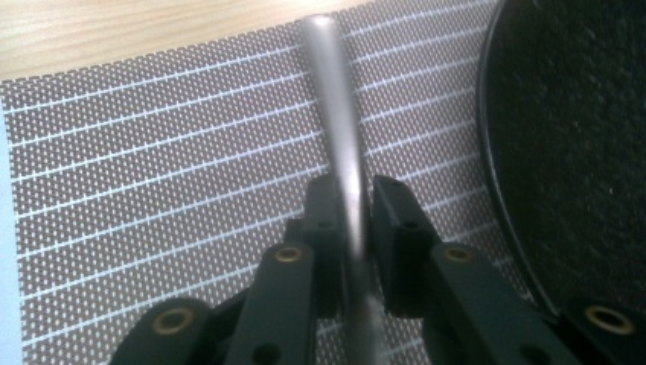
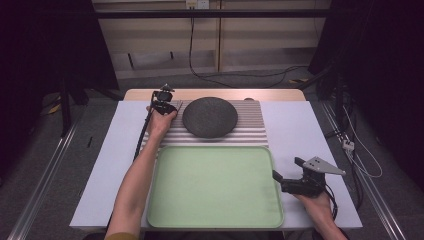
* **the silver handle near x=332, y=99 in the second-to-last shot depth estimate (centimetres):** 11.6
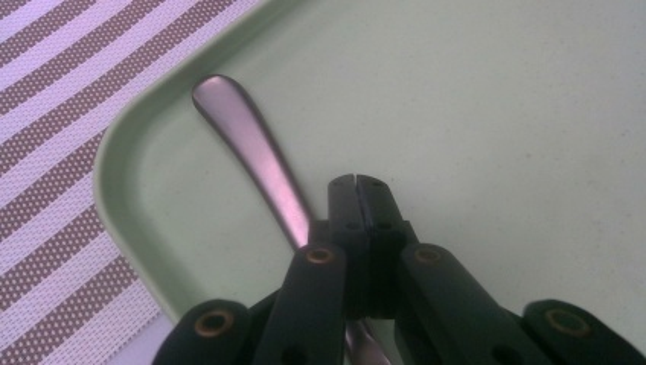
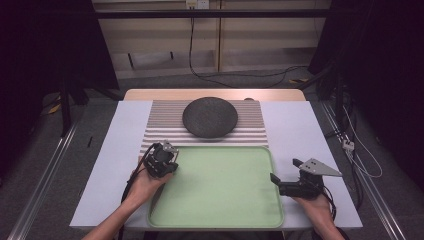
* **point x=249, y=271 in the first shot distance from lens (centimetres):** 10.4
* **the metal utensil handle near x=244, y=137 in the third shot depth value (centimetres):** 11.7
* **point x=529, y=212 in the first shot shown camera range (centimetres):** 9.4
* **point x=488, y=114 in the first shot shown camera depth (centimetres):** 9.9
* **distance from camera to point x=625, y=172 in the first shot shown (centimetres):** 11.2
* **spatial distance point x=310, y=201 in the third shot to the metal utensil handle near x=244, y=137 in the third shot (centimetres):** 3.4
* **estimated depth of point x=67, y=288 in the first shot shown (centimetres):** 9.8
